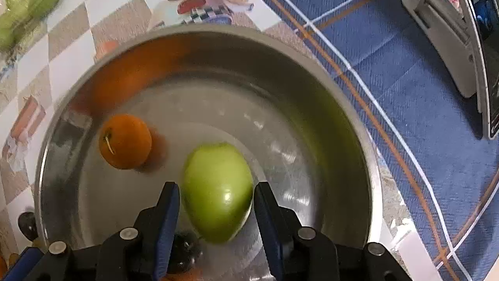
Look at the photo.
* **the green apple at (x=216, y=189) span across:** 1.3 inches
* **closer one (the steel bowl at (x=210, y=83), the green apple at (x=216, y=189)):** The green apple
